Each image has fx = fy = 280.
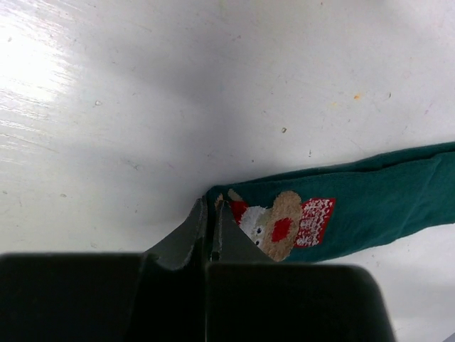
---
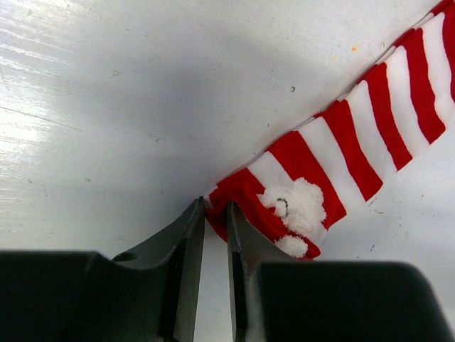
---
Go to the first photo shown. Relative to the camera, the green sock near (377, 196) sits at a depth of 18.5 cm.
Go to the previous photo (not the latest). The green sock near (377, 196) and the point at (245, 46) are 13.4 cm apart.
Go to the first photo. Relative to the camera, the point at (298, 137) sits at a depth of 15.0 cm.
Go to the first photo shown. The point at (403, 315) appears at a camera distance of 38.0 cm.
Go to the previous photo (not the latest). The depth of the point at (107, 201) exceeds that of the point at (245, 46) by 2.2 cm.
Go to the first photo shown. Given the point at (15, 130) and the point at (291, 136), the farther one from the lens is the point at (291, 136).
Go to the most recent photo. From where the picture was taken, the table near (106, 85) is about 11.3 cm away.
